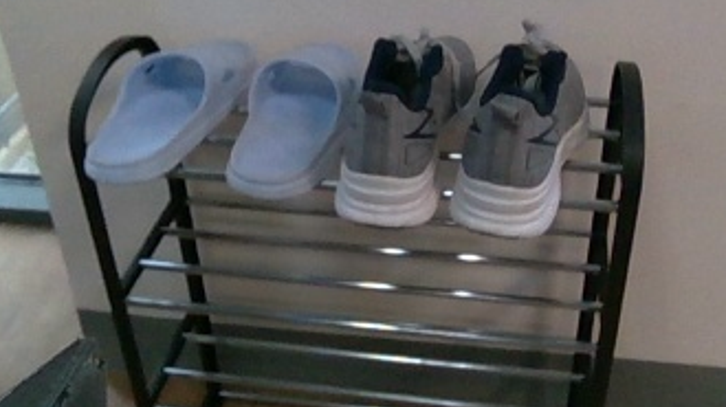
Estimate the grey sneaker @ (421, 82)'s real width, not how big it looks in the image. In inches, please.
Approximately 2.7 inches
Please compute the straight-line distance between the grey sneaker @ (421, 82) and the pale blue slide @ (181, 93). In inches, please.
Approximately 8.6 inches
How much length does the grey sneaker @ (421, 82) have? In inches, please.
Approximately 6.2 inches
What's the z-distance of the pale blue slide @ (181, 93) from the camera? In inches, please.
Approximately 29.8 inches
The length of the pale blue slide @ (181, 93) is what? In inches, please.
Approximately 6.5 inches
